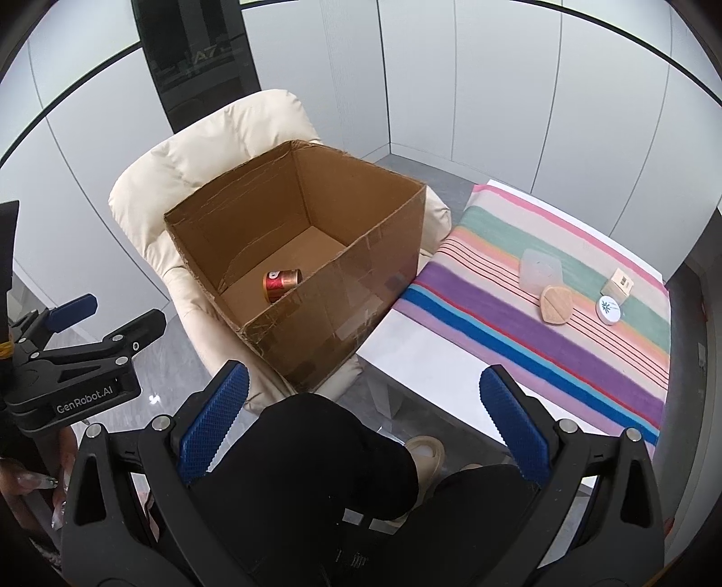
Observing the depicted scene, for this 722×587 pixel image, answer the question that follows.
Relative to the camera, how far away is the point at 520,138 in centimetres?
99.7

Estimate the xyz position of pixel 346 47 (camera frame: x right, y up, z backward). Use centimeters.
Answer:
(-7.6, 112.6, -95.3)

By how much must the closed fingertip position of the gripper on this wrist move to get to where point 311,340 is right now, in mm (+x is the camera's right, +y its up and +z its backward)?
(-59, -25, -180)

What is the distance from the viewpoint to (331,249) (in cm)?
57.3

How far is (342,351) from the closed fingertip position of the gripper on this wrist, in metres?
0.274

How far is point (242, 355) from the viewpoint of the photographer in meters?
0.350

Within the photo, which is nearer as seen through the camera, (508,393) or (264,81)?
(508,393)

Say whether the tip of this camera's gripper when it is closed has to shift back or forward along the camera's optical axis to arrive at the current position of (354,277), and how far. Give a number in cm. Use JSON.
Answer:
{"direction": "forward", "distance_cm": 18.0}

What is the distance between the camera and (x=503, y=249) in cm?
47.7

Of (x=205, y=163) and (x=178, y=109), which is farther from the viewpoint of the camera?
(x=178, y=109)

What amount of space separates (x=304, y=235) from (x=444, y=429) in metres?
0.644

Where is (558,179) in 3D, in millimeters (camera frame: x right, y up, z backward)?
(911, 493, -985)

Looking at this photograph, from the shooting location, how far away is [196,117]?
711mm

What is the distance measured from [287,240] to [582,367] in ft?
2.051

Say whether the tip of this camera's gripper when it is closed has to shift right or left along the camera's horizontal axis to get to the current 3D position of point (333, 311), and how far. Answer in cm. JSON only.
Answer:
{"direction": "left", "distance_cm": 3.4}

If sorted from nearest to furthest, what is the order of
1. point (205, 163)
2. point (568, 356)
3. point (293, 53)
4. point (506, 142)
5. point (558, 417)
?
point (558, 417) → point (568, 356) → point (205, 163) → point (293, 53) → point (506, 142)

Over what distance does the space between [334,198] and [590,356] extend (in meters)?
0.532

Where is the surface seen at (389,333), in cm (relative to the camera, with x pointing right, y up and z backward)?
(4.0, -6.9, -40.6)

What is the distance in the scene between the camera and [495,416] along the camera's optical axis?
89mm

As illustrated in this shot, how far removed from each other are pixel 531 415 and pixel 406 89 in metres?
1.597

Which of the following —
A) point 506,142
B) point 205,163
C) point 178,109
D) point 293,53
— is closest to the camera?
point 205,163

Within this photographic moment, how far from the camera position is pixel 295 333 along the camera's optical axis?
0.281 metres

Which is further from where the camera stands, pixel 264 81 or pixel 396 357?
pixel 264 81

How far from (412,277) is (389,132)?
1.423 metres

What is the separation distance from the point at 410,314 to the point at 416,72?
1335 millimetres

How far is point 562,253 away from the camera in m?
0.458

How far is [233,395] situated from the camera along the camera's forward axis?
0.093 meters
